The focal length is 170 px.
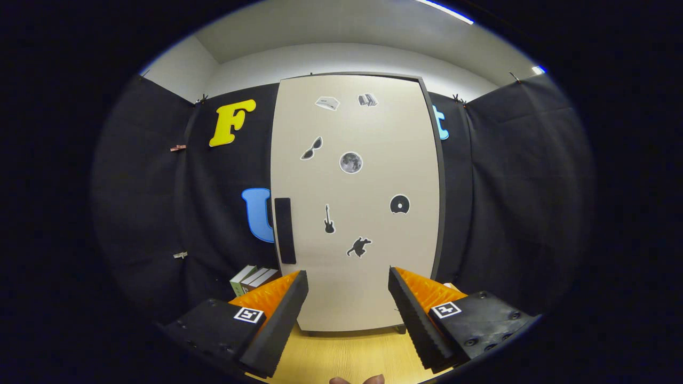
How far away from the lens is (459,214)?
0.998m

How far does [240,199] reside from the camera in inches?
30.48

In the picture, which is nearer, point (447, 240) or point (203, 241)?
point (203, 241)

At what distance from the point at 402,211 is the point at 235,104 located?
44.23 inches

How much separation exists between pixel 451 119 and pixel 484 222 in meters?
0.843

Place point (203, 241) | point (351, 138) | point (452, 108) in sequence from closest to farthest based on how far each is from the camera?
point (351, 138) → point (203, 241) → point (452, 108)

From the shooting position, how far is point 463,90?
95.5 centimetres

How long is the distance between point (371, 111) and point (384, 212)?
23.7cm

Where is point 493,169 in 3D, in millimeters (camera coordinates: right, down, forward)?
(936, -215, 795)

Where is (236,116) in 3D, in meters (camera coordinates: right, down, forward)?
(-0.630, -0.547, 0.758)

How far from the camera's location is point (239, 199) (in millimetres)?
774

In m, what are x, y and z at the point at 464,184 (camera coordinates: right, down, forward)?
(0.803, -0.110, 0.987)

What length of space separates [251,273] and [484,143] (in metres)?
1.521

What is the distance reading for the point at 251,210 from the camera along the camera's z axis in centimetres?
73.0

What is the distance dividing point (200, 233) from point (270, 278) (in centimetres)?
59.6

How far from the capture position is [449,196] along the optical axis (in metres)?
0.981

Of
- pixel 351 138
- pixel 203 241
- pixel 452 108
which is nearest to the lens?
pixel 351 138

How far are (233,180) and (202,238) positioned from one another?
429mm

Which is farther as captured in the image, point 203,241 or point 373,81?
point 203,241

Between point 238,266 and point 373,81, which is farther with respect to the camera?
point 238,266

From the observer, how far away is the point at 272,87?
78.3 centimetres

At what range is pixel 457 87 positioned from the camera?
95.7 cm

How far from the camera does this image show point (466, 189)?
3.246 feet
